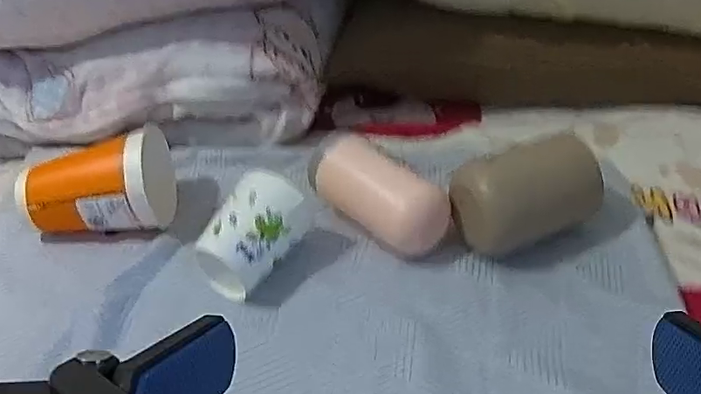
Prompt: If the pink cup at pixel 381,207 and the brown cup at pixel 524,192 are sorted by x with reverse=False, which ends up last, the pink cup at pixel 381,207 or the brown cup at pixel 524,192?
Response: the brown cup

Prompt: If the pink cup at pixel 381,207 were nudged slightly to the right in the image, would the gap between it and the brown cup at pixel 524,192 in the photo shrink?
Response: yes

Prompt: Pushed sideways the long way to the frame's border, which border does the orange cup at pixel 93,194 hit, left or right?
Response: right

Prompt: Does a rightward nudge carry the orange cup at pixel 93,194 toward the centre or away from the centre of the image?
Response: toward the centre

